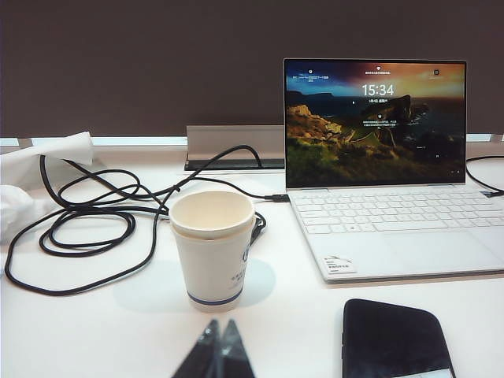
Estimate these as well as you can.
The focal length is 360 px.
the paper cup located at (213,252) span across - 2.5 inches
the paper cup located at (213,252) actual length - 4.1 inches
